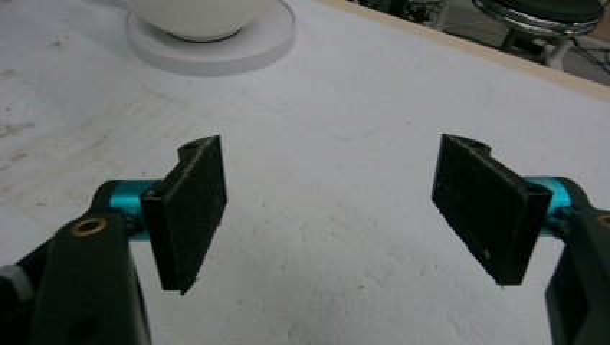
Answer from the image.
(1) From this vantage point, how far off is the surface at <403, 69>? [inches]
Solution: Approximately 12.0 in.
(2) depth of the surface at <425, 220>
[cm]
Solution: Approximately 19.5 cm.
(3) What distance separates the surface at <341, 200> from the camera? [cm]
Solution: Approximately 20.1 cm.
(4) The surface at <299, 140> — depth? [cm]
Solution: Approximately 23.3 cm.
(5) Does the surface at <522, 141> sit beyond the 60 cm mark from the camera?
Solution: No.
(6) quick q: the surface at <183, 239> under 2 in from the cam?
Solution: No.
